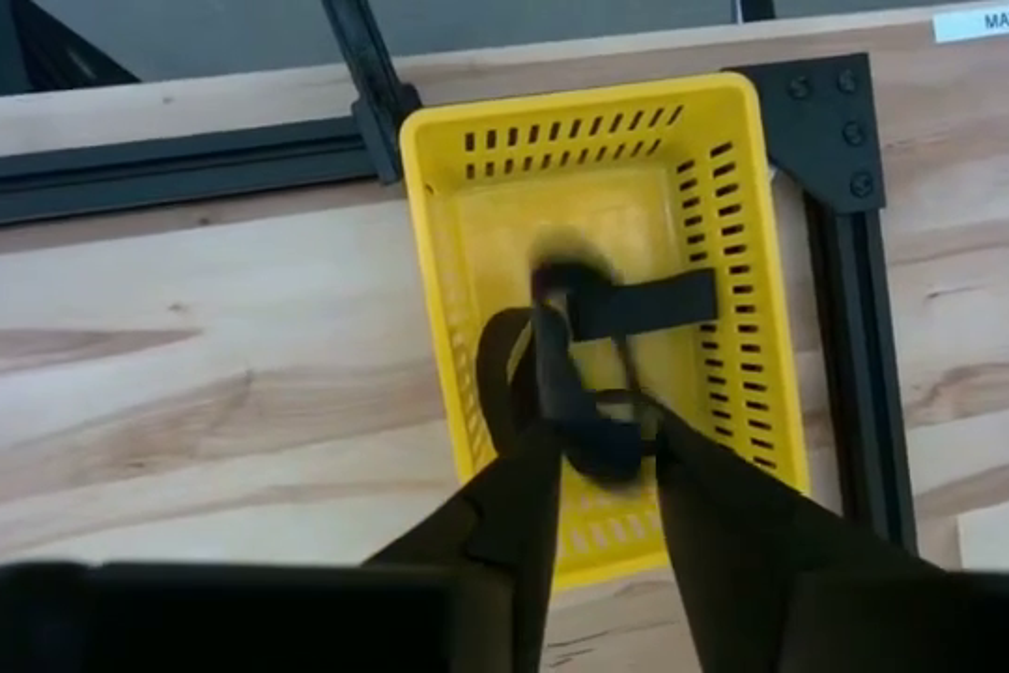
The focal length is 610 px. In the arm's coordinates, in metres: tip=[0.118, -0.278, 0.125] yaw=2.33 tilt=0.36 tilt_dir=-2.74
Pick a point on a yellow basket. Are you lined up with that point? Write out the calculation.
Yellow basket: pixel (753, 279)
Where the gripper would land: (538, 384)
Error right in the image ≈ 0.072 m
Error up in the image ≈ 0.038 m
Image right, in the arm's axes = (cos(yaw), sin(yaw)) = (cos(2.33), sin(2.33)) = (-0.688, 0.725)
Image up, in the arm's axes = (-sin(yaw), cos(yaw)) = (-0.725, -0.688)
Move = error right × image right + error up × image up = 0.072 × (-0.688, 0.725) + 0.038 × (-0.725, -0.688) = (-0.077, 0.026) m
Target = tip + move = (0.118, -0.278) + (-0.077, 0.026) = (0.041, -0.252) m
Length of the move = √((-0.077)² + 0.026²) = 0.081 m
Lined up (within 0.02 m)? 0.081 ≥ 0.02, so no
